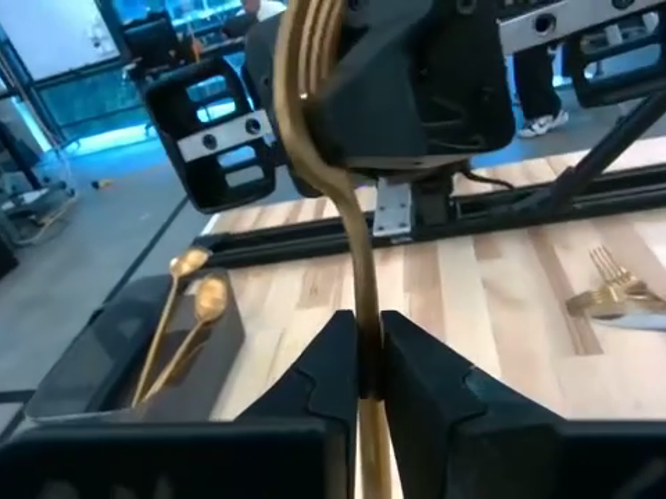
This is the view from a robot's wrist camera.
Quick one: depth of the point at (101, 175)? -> Depth: 161.1 inches.
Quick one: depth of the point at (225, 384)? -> Depth: 18.4 inches.
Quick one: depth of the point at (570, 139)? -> Depth: 99.5 inches.
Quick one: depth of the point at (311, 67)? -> Depth: 3.7 inches.
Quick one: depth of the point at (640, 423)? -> Depth: 1.4 inches.
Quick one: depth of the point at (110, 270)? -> Depth: 104.7 inches.
